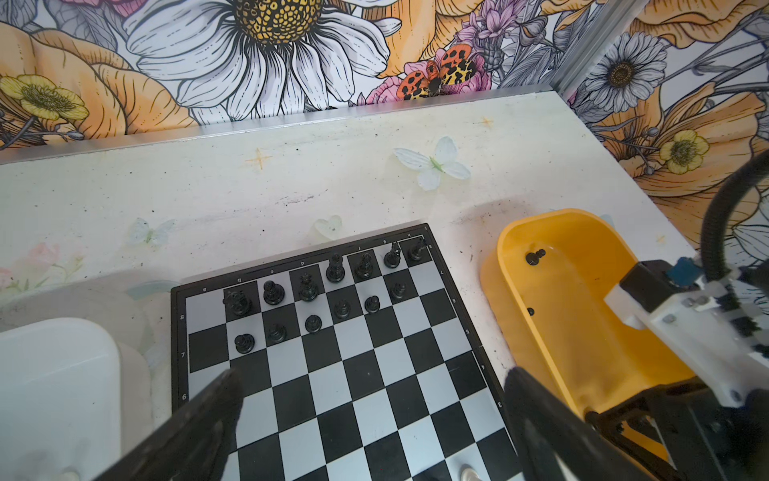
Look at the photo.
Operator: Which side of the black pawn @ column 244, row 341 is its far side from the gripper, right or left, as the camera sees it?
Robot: left
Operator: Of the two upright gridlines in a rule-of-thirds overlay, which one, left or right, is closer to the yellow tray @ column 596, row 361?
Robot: right
